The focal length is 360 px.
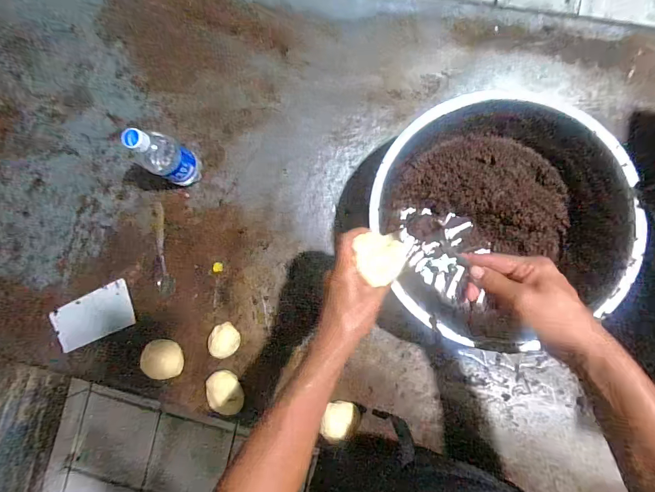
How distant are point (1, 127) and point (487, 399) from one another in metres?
1.014

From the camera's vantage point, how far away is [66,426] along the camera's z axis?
53.54 inches

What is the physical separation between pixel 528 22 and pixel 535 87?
0.395ft

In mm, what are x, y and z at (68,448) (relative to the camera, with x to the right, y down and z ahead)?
(-992, 772, 1391)

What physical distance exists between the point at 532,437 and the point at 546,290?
35.9cm

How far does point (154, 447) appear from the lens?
1.468 meters

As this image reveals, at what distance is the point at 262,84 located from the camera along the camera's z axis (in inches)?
25.61

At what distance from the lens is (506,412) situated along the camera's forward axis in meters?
0.588

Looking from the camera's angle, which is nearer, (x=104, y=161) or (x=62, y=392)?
(x=104, y=161)

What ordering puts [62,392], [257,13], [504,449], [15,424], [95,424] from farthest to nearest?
[95,424] > [62,392] > [15,424] > [257,13] > [504,449]

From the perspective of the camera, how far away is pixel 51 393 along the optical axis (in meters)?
1.256

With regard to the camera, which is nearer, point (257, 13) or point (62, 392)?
point (257, 13)

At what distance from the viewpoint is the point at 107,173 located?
2.205 feet

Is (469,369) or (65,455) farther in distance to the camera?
(65,455)

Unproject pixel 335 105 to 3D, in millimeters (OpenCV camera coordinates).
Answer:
(15, -252, 653)

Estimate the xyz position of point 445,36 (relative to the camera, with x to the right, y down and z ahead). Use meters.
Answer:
(0.211, -0.372, 0.647)

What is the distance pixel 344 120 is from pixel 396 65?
0.137 m

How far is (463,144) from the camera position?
1.857 feet

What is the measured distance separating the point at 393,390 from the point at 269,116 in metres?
0.515

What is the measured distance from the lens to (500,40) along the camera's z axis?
635 mm

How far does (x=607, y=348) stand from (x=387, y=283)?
220mm

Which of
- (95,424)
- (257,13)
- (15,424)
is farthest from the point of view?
(95,424)

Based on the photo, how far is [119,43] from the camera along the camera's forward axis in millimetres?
675
